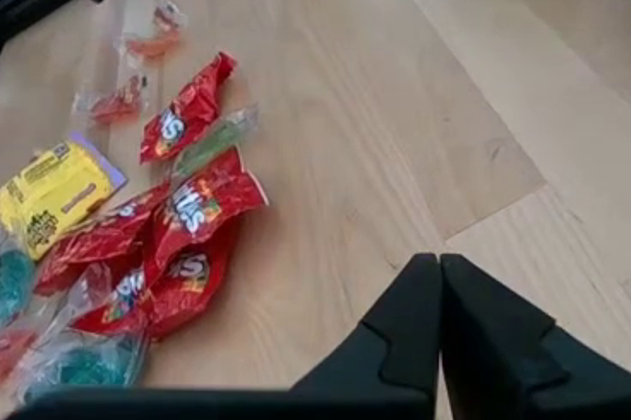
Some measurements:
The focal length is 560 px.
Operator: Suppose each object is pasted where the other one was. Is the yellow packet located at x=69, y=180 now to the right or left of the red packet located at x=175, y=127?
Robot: right
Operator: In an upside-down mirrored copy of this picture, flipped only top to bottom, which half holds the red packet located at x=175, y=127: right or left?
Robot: left
